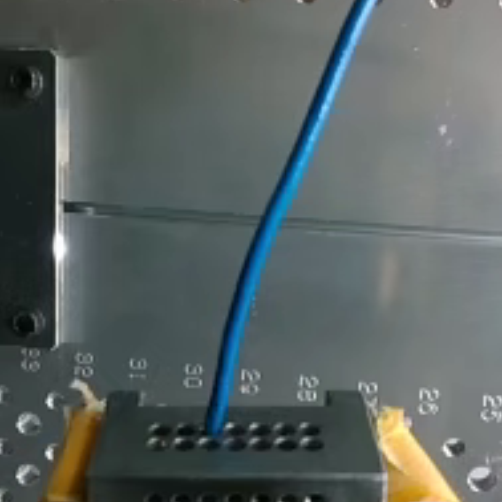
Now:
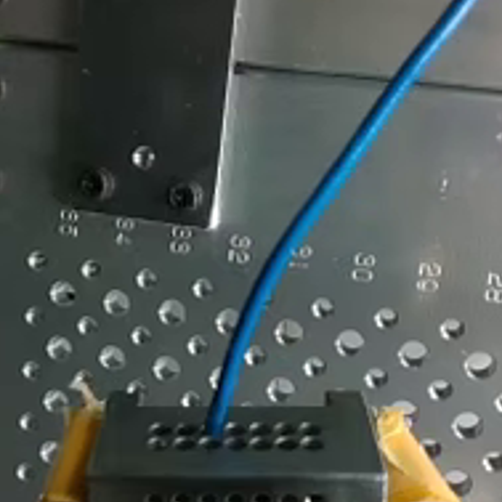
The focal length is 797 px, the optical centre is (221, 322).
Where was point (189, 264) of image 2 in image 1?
[40, 380]
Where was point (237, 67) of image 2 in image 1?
[68, 206]
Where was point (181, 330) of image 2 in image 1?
[39, 440]
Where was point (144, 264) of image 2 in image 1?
[0, 381]
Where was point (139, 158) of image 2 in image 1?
out of view
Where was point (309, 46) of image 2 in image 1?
[125, 187]
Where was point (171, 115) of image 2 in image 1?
[8, 251]
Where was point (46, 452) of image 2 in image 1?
out of view
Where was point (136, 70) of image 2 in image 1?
out of view
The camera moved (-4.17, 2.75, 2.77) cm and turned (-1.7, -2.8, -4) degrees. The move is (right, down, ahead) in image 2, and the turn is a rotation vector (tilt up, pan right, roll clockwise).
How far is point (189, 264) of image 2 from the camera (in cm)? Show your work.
Match in image 1: (40, 380)
Lens distortion: small
With the camera's turn undone = (40, 380) rotated by (1.7, 2.8, 4) degrees = (78, 345)
Parallax in x = 78 − 189 = -111 px
Pixels from centre = 78 − 221 = -143 px
Depth = (focal length × move right − pixels from centre × move ahead) ÷ parallax = (797 × (-4.17) − (-143) × 2.77) ÷ (-111) = (-3323.49 − (-396.11)) ÷ (-111) = -2927.38 ÷ (-111) = 26.4 cm
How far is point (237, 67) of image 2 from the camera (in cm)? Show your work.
Match in image 1: (68, 206)
Lens distortion: small
With the camera's turn undone = (68, 206) rotated by (1.7, 2.8, 4) degrees = (117, 174)
Parallax in x = 117 − 237 = -120 px
Pixels from centre = 117 − 221 = -104 px
Depth = (focal length × move right − pixels from centre × move ahead) ÷ parallax = (797 × (-4.17) − (-104) × 2.77) ÷ (-120) = (-3323.49 − (-288.08)) ÷ (-120) = -3035.41 ÷ (-120) = 25.3 cm
